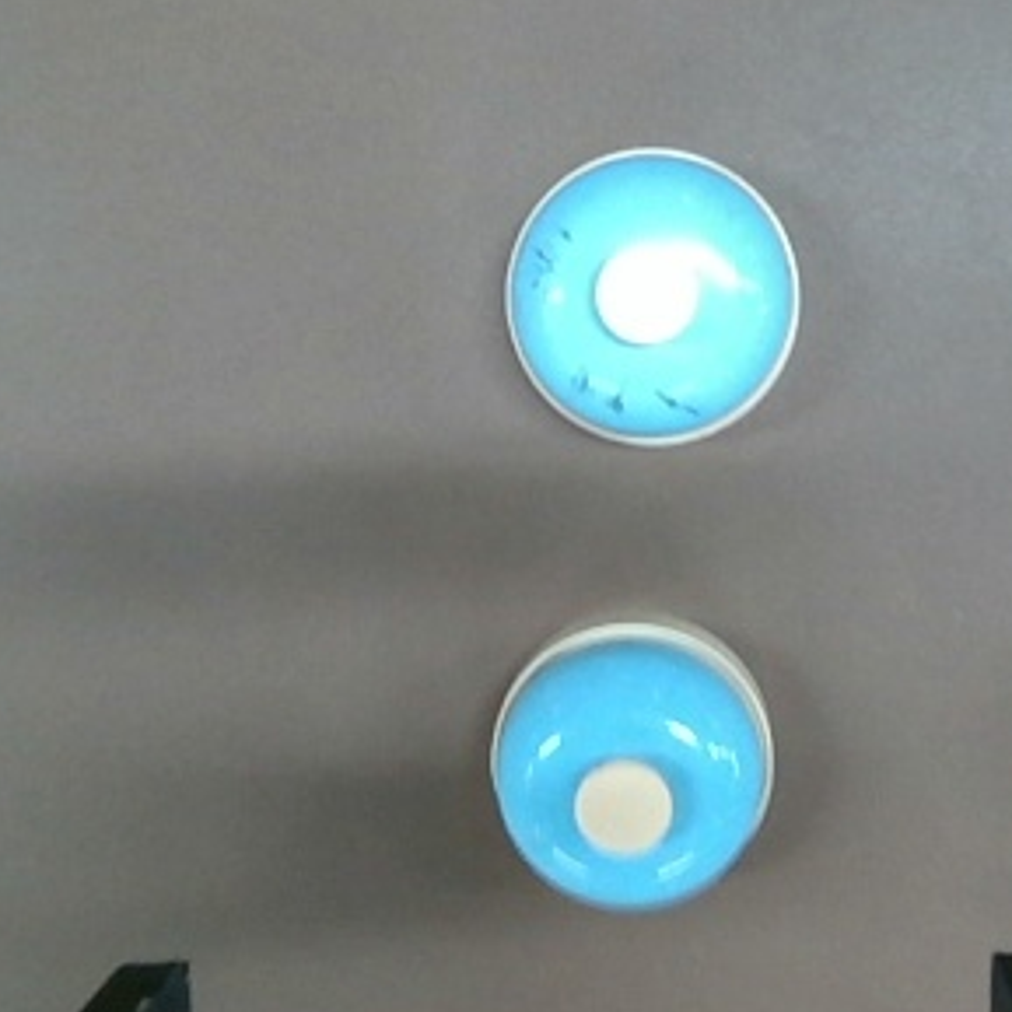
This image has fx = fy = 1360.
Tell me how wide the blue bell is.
59 mm.
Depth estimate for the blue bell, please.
278 mm.
